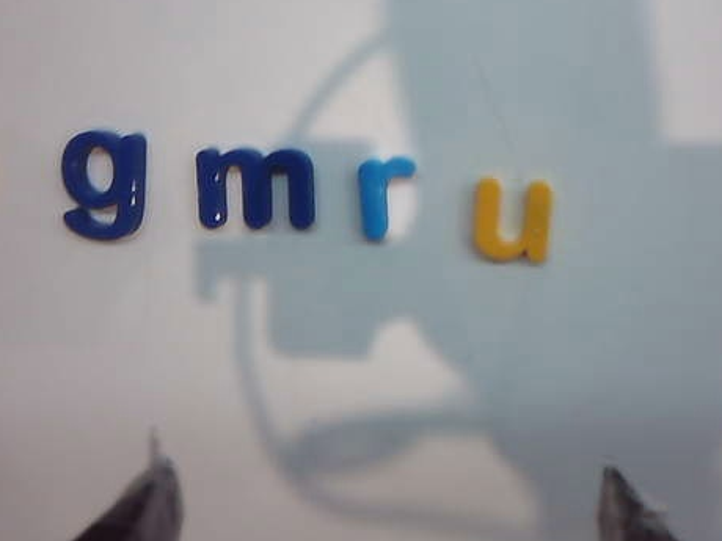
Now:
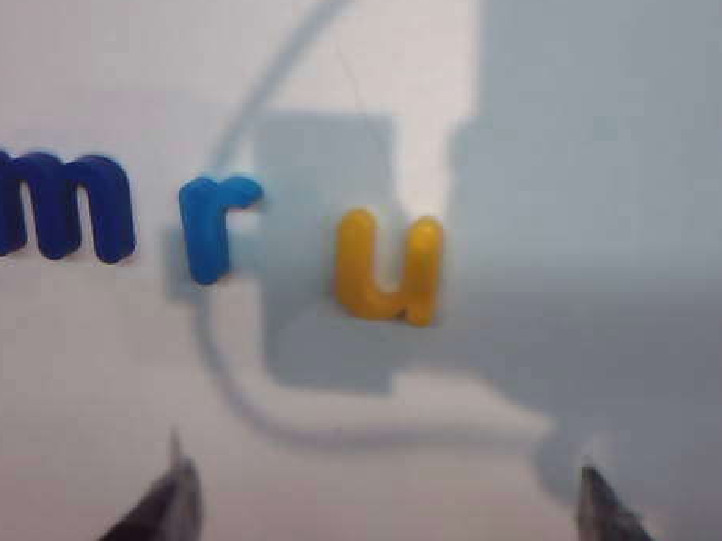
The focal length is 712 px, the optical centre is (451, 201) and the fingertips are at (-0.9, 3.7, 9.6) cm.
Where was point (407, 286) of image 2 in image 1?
[527, 232]
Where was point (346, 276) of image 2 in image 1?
[479, 228]
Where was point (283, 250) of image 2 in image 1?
[429, 212]
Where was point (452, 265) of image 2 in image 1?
[560, 217]
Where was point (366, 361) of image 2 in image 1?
[495, 292]
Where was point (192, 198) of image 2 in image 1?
[366, 175]
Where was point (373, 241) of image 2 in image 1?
[498, 201]
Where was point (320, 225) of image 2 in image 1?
[458, 190]
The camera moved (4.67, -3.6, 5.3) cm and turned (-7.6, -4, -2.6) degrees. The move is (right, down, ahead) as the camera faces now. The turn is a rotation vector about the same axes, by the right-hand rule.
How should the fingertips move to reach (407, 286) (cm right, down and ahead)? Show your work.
Same point in image 1: (527, 232)
Lens distortion: small
Without the rotation = (527, 232) rotated by (7.6, 4, 2.6) degrees = (579, 142)
Parallax in x = 579 - 407 = 172 px
Pixels from centre = 579 - 451 = 128 px
Depth = (focal length · move right - pixels from centre · move ahead) / parallax = (712 · 4.67 - 128 · 5.3) / 172 = (3325.04 - 678.4) / 172 = 2646.64 / 172 = 15.4 cm
Right of the camera = (x - centre x) · depth / focal length = (407 - 451) · 15.4 / 712 = -1.0 cm
Down from the camera = (y - centre y) · depth / focal length = (286 - 201) · 15.4 / 712 = 1.8 cm
From the fingertips = (right, down, depth) - fingertips = (-1.0, 1.8, 15.4) - (-0.9, 3.7, 9.6) = (-0.1, -1.9, 5.8) cm
Would the fingertips close on that exact spot? no
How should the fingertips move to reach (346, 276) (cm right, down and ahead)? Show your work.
Same point in image 1: (479, 228)
Lens distortion: small
Without the rotation = (479, 228) rotated by (7.6, 4, 2.6) degrees = (530, 136)
Parallax in x = 530 - 346 = 184 px
Pixels from centre = 530 - 451 = 79 px
Depth = (focal length · move right - pixels from centre · move ahead) / parallax = (712 · 4.67 - 79 · 5.3) / 184 = (3325.04 - 418.7) / 184 = 2906.34 / 184 = 15.8 cm
Right of the camera = (x - centre x) · depth / focal length = (346 - 451) · 15.8 / 712 = -2.3 cm
Down from the camera = (y - centre y) · depth / focal length = (276 - 201) · 15.8 / 712 = 1.7 cm
From the fingertips = (right, down, depth) - fingertips = (-2.3, 1.7, 15.8) - (-0.9, 3.7, 9.6) = (-1.4, -2.0, 6.2) cm
Would the fingertips close on that exact spot? no
